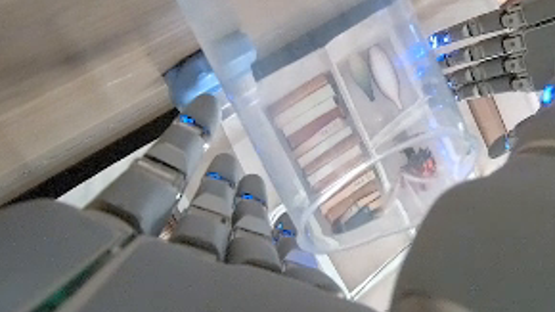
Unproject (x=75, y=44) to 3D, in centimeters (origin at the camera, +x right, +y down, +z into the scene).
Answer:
(-6.9, -3.6, 16.4)

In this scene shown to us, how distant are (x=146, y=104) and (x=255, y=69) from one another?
0.327 meters

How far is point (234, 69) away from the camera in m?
0.141

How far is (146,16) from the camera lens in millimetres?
174

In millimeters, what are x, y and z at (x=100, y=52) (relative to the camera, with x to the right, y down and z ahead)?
(-71, -39, 190)

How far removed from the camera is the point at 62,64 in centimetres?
17.8

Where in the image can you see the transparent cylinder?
(316, 96)

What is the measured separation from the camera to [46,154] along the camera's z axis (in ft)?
1.309

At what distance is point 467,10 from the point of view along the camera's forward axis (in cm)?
81.4

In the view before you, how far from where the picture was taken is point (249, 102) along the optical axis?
0.143m

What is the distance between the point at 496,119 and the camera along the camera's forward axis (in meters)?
0.832

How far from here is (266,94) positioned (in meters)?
0.139
